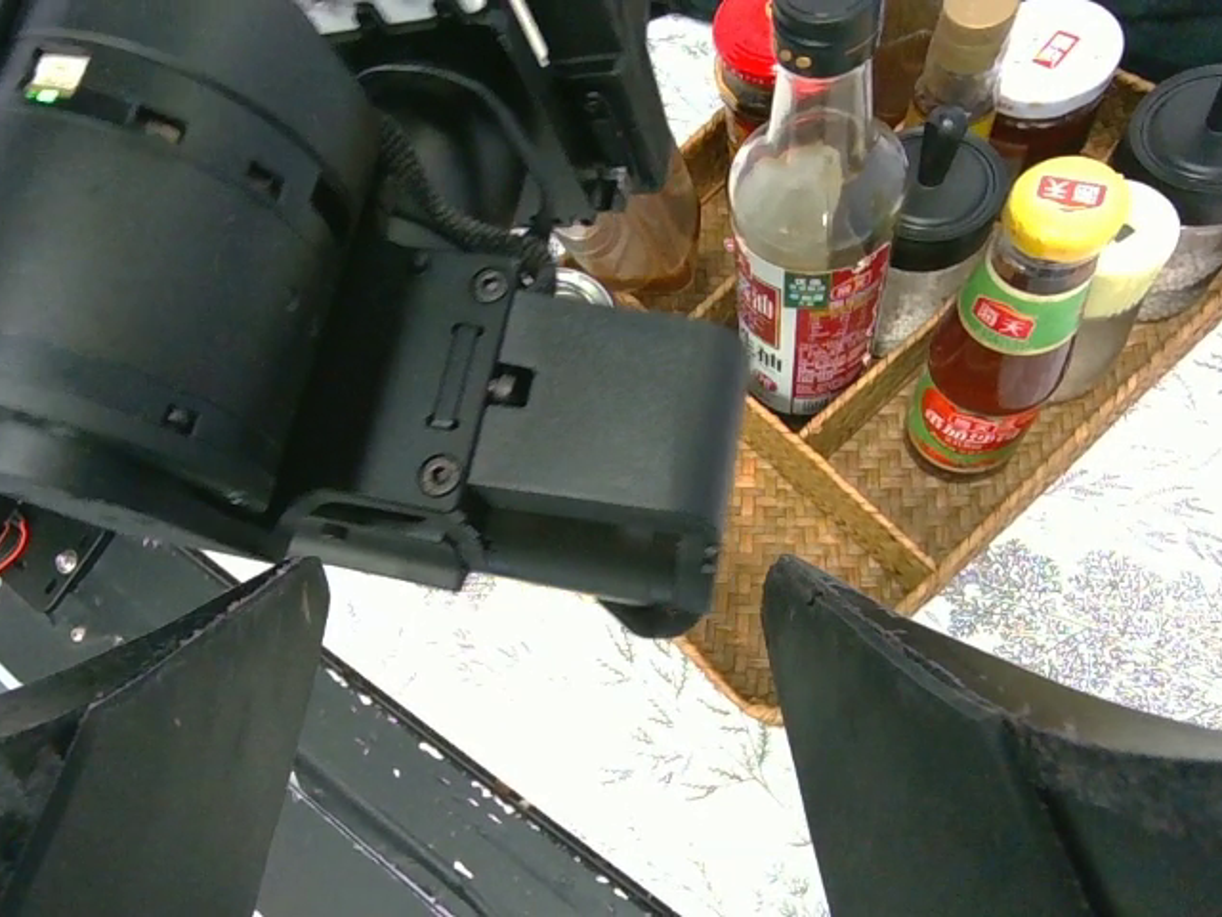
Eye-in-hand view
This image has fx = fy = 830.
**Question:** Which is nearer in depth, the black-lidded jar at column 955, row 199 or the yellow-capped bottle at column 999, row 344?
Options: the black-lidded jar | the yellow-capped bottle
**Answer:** the yellow-capped bottle

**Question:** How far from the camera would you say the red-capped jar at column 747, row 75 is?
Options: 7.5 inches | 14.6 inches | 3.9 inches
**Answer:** 14.6 inches

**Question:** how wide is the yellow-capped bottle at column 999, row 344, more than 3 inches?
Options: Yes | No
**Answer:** No

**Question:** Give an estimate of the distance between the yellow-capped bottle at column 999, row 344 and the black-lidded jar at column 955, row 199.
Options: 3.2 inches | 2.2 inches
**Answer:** 3.2 inches

